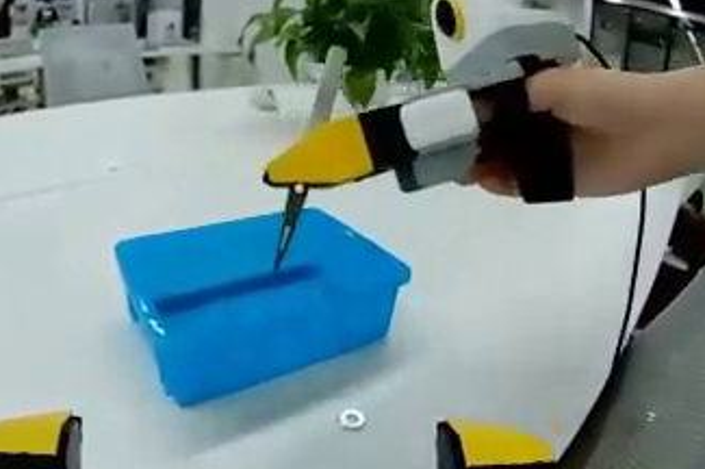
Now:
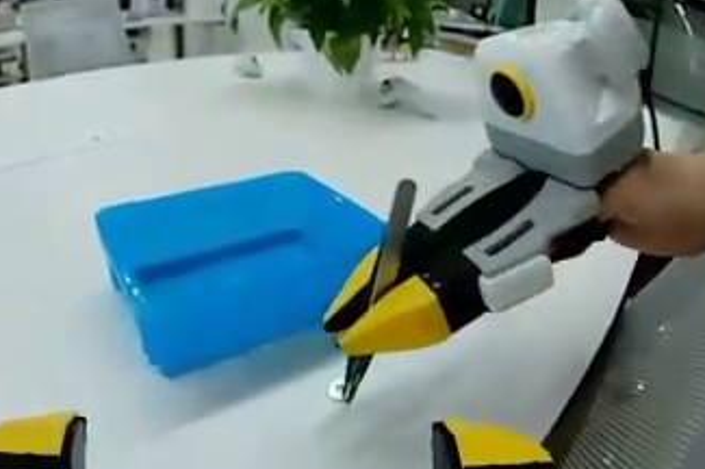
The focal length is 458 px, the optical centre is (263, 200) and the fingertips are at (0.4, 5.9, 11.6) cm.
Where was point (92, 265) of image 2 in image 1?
[109, 295]
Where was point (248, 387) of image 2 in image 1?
[262, 418]
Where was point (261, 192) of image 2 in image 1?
[277, 227]
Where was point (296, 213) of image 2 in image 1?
[311, 249]
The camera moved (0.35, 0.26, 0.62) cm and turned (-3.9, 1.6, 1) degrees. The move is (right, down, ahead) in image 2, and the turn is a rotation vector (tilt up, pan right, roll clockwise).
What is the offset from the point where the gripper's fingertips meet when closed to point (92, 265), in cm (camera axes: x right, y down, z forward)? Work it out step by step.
In image 1: (109, 295)
Lens distortion: small
With the camera's turn undone = (109, 295) rotated by (3.9, -1.6, -1) degrees = (98, 266)
Shift in x = 98 - 92 = 6 px, too small to triangulate
Depth: about 33.0 cm
Right of the camera: about -13.1 cm
Down from the camera: about 5.0 cm
Offset = (right, down, depth) - fingertips = (-13.1, 5.0, 33.0) - (0.4, 5.9, 11.6) = (-13.5, -0.9, 21.4) cm
If I closed now, would that point be between the fingertips? no
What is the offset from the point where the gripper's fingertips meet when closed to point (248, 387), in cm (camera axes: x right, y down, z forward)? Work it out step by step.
In image 1: (262, 418)
Lens distortion: too large to triangulate
Depth: about 23.4 cm
Right of the camera: about -0.8 cm
Down from the camera: about 10.1 cm
Offset = (right, down, depth) - fingertips = (-0.8, 10.1, 23.4) - (0.4, 5.9, 11.6) = (-1.2, 4.2, 11.8) cm
If I closed now, would that point be between the fingertips? no
